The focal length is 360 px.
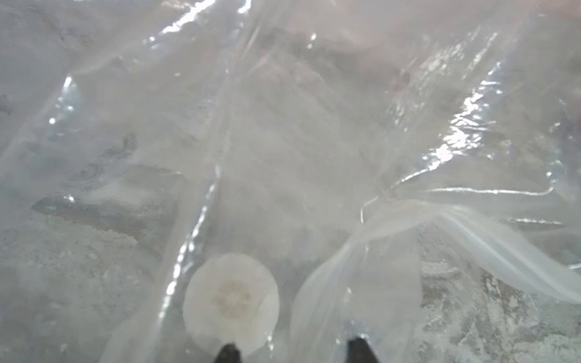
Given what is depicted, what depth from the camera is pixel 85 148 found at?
24.4 cm

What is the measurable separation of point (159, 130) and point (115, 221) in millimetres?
68

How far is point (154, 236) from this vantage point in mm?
227

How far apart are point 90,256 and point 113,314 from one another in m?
0.04

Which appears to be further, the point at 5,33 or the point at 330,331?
the point at 5,33

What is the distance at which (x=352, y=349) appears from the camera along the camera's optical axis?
9.3 cm

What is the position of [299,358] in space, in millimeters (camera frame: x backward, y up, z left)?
(-210, -92, -5)

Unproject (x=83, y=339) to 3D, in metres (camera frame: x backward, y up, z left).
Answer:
(-0.196, -0.076, 0.108)

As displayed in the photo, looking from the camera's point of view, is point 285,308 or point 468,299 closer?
point 285,308

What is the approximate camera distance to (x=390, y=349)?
0.22 meters

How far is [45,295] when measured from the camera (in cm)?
20.2

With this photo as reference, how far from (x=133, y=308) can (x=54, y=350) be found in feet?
0.13

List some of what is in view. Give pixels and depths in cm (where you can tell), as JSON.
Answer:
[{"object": "round white valve", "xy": [230, 299], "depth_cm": 21.7}, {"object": "bag", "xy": [344, 75]}]

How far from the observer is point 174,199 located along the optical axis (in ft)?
0.79

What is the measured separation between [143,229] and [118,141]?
6.5cm

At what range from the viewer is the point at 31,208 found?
22.0 centimetres

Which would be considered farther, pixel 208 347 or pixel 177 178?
pixel 177 178

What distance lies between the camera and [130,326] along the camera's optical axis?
20.3cm
